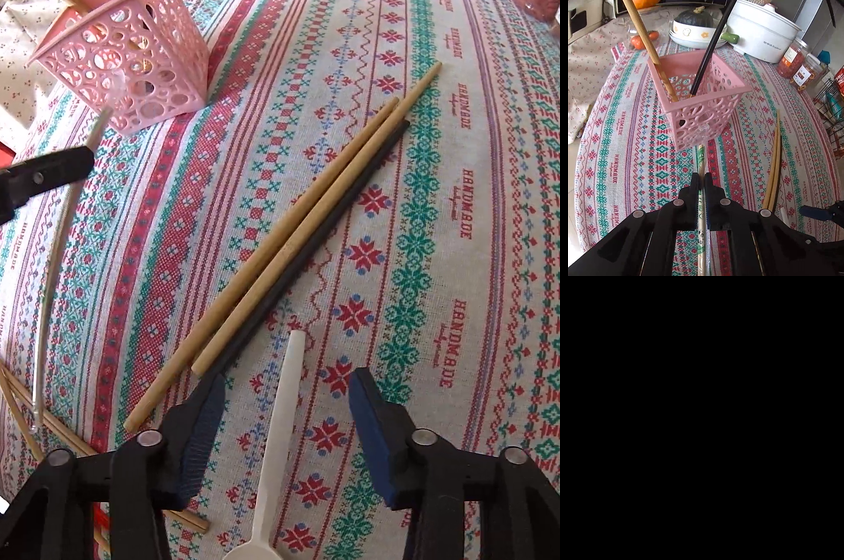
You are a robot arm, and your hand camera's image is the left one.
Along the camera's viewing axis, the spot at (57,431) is 15.7 cm out.
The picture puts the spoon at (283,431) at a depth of 13.6 cm.
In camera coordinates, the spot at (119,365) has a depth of 16.1 cm.
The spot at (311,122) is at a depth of 16.7 cm.
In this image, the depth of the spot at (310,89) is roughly 17.2 cm.
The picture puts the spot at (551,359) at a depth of 11.4 cm.
